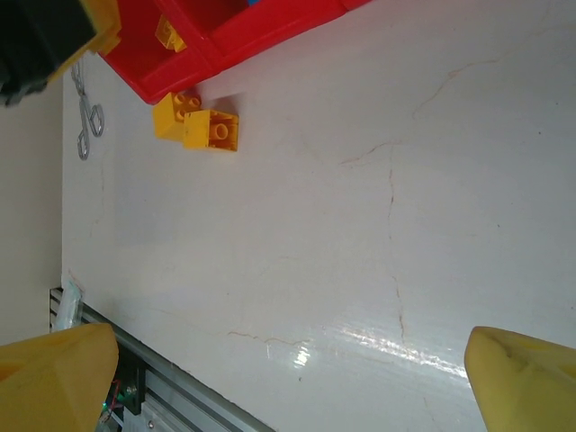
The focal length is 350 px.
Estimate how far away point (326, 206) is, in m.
0.248
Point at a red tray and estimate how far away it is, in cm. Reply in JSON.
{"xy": [225, 31], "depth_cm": 25.2}
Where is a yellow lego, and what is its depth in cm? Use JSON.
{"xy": [211, 130], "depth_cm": 30.0}
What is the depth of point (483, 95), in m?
0.181
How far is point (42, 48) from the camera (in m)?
0.210
